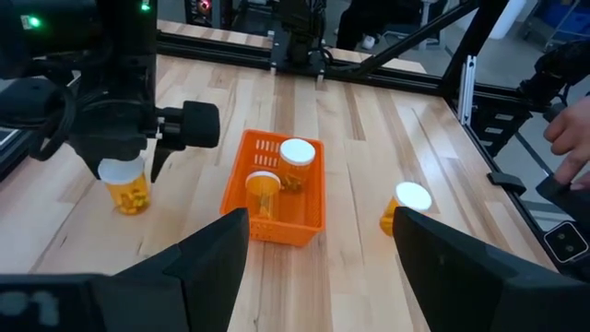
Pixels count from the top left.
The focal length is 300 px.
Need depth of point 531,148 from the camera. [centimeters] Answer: 228.1cm
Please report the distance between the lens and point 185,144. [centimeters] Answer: 30.9cm
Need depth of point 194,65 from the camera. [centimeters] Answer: 64.1cm
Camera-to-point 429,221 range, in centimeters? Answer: 9.0cm
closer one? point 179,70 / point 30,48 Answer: point 30,48
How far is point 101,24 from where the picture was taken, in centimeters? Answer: 21.5cm
